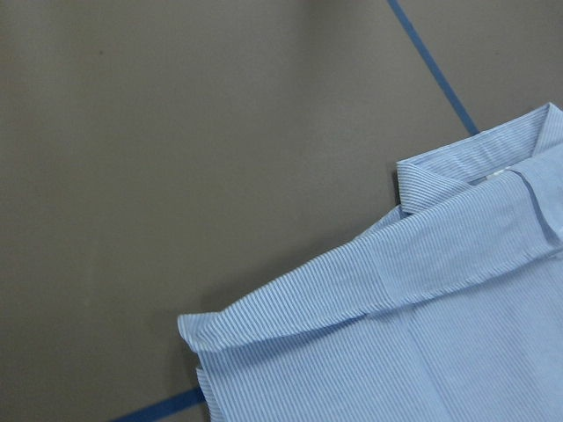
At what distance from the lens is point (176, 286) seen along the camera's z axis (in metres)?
0.278

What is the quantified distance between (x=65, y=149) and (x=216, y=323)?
0.582 feet

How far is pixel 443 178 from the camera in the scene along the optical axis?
1.084ft

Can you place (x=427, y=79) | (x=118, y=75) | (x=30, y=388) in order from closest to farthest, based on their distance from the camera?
(x=30, y=388)
(x=118, y=75)
(x=427, y=79)

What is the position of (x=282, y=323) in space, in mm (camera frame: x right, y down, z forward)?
(1, 68, 252)

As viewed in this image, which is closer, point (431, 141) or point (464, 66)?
point (431, 141)

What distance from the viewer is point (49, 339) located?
25.7 cm

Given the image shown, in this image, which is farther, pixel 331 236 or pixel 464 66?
pixel 464 66

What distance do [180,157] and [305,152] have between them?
0.321ft

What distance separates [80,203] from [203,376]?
0.149 metres

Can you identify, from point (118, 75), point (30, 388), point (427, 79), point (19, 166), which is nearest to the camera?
point (30, 388)

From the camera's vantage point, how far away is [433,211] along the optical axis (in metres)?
0.293

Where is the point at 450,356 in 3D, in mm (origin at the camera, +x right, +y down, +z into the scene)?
(114, 96, 275)

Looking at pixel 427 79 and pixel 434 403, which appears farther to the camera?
pixel 427 79

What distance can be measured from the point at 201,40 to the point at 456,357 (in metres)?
0.321

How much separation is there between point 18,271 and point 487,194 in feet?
1.093

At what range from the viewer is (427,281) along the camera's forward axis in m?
0.286

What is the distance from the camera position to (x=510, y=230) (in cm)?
31.0

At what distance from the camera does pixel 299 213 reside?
30.8 centimetres

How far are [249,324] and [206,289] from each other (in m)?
0.048

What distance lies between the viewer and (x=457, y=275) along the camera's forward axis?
0.294 metres

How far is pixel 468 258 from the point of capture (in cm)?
29.6

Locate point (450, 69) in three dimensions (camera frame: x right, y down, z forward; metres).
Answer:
(0.157, -0.134, 0.380)
